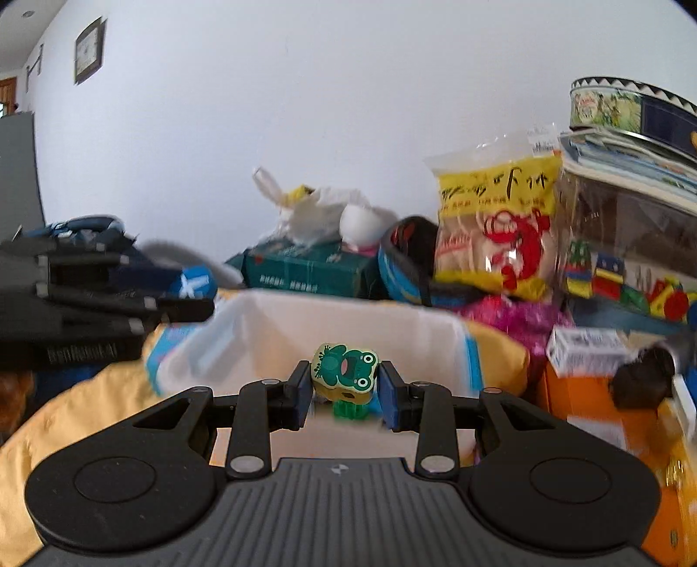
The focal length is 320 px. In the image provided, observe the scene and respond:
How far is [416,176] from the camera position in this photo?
599mm

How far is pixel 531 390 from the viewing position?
1.233 feet

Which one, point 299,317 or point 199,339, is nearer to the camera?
point 199,339

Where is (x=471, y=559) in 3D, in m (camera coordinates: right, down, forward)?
(0.018, 0.037, 0.031)

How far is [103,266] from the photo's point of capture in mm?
162

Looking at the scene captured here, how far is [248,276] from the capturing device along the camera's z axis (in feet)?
2.103

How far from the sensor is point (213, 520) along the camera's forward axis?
3.7 cm

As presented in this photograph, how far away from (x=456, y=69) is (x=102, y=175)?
3.723 feet

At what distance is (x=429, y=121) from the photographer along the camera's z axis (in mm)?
528

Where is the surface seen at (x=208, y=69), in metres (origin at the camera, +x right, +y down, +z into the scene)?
(-0.344, -0.563, 0.621)

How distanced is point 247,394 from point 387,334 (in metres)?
0.264

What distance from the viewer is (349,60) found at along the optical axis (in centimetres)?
53.0

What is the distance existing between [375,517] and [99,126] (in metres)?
1.292

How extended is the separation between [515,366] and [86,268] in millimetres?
398

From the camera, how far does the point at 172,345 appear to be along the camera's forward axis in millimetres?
392

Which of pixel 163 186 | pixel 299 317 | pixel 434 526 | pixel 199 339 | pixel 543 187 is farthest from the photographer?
pixel 163 186

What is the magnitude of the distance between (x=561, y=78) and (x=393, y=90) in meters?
0.318

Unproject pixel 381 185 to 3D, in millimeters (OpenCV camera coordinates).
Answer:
(72, -220, 635)

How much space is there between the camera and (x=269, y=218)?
0.785 meters

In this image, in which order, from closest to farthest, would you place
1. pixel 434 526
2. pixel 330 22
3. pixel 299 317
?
pixel 434 526
pixel 299 317
pixel 330 22

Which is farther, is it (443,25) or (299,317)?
(443,25)

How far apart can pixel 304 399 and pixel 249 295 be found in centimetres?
27.0

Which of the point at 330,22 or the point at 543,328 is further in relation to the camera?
the point at 330,22
